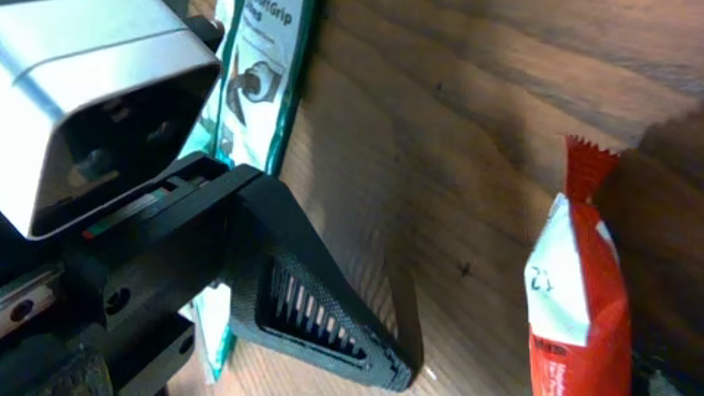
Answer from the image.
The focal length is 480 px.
### From where this photo was taken, how far away is the surface at 277,104? A rough figure will do.
0.22 m

### When you look at this photo, can you tell me which of the two, the surface at 233,251 or the surface at 495,71, is positioned farther away from the camera that took it?
The surface at 233,251

### The surface at 682,392 is how far from the camera? A rough figure will do.
0.07 m

### The surface at 307,138 vs the surface at 363,88: how much deeper into the scene is the first? A rough figure will do.
0.04 m

### Let me check the distance from the surface at 307,138 to the surface at 495,71. A rough figure will do.
0.11 m

